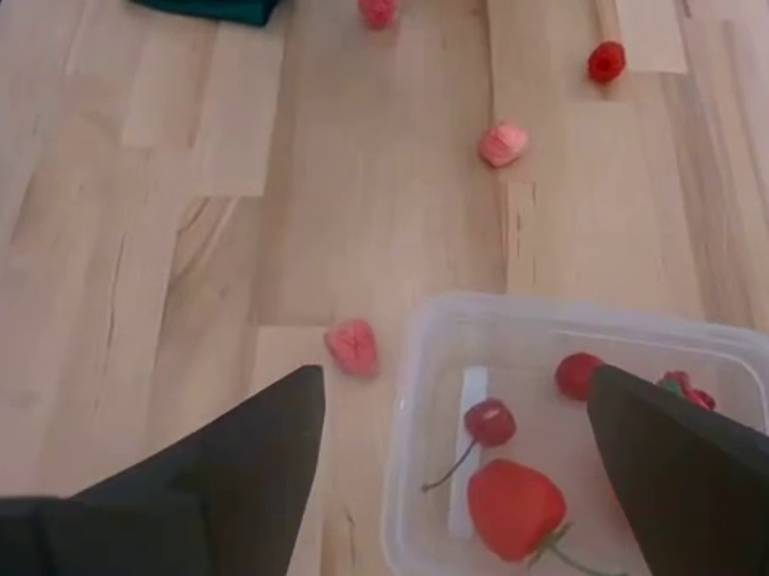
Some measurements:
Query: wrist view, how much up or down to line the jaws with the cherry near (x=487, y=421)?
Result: Down by 91 millimeters
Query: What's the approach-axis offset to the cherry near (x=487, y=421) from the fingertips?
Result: 118 millimeters
